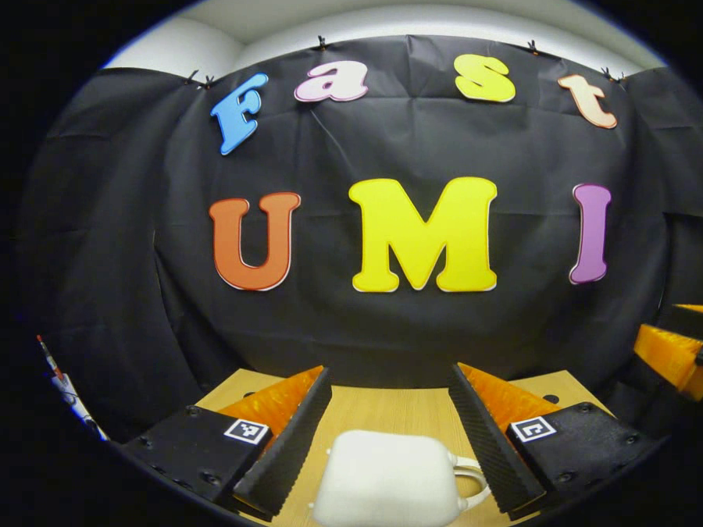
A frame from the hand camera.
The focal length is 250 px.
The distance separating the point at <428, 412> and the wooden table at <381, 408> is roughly 11.9 centimeters.
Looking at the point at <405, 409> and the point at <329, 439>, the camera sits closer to the point at <329, 439>.
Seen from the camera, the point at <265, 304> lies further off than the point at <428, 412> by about 14.6 centimeters.
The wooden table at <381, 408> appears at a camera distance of 52.8 centimeters.
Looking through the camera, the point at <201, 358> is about 71.5 centimeters away.
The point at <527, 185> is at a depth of 39.9 centimeters.
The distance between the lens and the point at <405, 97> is 44.9 centimeters.
